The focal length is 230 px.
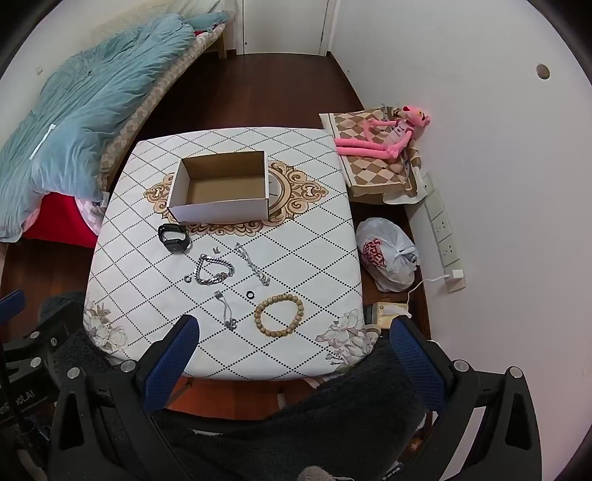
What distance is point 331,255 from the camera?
16.40 inches

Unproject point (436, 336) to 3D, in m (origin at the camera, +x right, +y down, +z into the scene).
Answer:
(0.532, 0.320, 0.694)

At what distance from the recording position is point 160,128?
45.15 inches

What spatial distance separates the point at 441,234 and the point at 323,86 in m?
1.503

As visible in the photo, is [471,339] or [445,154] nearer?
[471,339]

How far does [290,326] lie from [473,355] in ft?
1.995

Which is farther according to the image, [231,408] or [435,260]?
[435,260]

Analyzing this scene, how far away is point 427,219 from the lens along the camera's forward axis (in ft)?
2.501

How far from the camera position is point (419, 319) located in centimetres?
77.9

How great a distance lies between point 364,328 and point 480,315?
446mm

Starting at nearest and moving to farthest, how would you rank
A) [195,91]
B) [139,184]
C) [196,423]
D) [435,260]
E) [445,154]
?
1. [196,423]
2. [139,184]
3. [445,154]
4. [435,260]
5. [195,91]

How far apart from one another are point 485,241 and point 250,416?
946mm

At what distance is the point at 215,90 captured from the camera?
4.427ft

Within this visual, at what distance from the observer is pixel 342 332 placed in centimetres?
36.5

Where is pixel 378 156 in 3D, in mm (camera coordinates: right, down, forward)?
(341, -387, 826)

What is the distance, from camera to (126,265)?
371mm

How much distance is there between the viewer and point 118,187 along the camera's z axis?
43.9 cm
